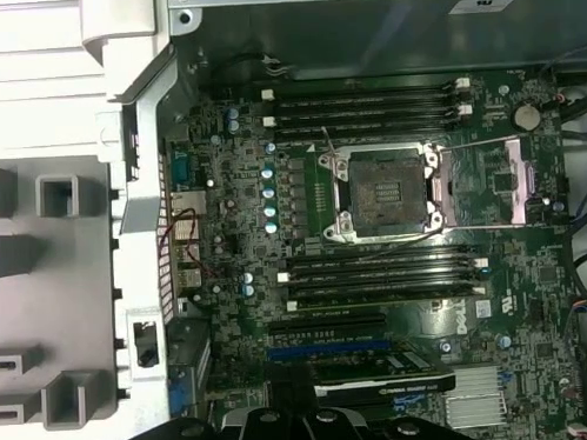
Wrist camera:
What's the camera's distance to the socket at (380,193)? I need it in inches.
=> It's 14.3 in away.
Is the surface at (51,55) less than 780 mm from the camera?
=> yep
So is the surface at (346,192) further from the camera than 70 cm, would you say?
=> nope
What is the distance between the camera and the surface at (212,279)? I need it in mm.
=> 352 mm, roughly.
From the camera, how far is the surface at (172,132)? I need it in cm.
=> Estimated at 32.3 cm.
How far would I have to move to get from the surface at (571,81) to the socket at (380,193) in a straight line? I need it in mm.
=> Somewhere around 189 mm.
